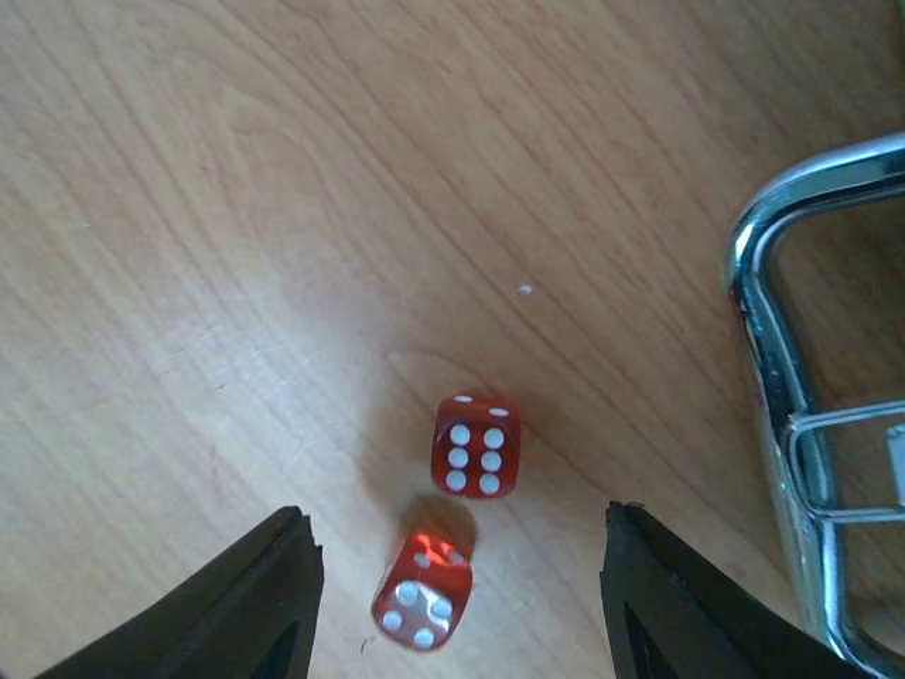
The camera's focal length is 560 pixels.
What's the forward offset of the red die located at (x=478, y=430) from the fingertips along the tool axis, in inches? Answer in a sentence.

The red die located at (x=478, y=430) lies ahead of the gripper tips, along the gripper axis, by 0.4 in.

